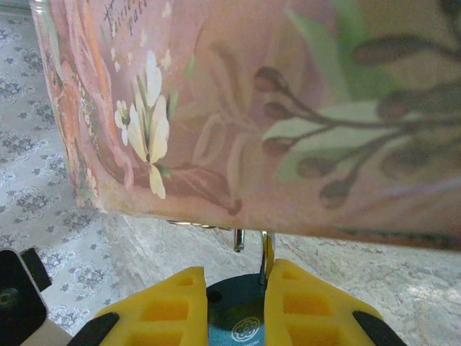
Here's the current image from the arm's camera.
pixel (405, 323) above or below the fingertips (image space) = below
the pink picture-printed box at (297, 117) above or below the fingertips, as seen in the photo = above
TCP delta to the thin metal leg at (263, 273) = 8 mm to the right; 9 mm up; 6 mm back
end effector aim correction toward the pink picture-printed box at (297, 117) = 9 mm to the right; 61 mm up
